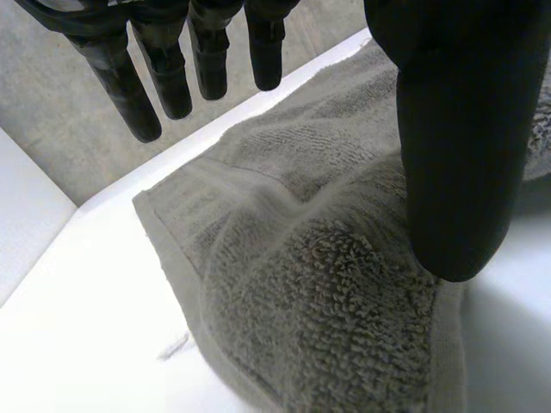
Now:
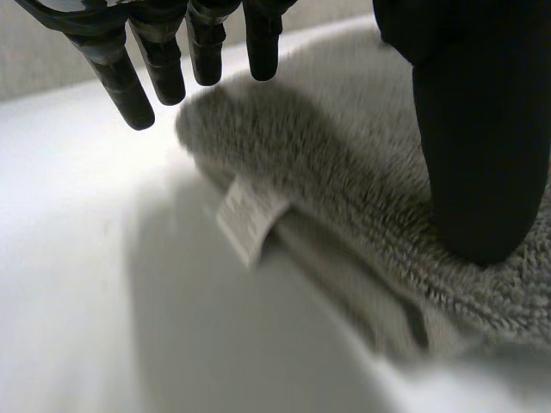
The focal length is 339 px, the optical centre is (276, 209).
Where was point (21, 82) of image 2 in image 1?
[181, 125]
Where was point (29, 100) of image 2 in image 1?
[191, 137]
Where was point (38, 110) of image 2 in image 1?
[205, 140]
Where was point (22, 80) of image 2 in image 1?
[183, 123]
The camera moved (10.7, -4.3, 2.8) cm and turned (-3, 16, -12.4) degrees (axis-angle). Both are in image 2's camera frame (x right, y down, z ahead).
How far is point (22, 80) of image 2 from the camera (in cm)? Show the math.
In image 1: (183, 123)
Lens distortion: small
Without the rotation = (183, 123) rotated by (3, -16, 12.4) degrees = (95, 60)
Parallax in x = 95 - 22 = 73 px
Pixels from centre = 95 - 276 = -181 px
Depth = (focal length · move right - pixels from centre · move ahead) / parallax = (339 · 10.7 - (-181) · 2.8) / 73 = (3627.3 - (-506.8)) / 73 = 4134.1 / 73 = 56.6 cm
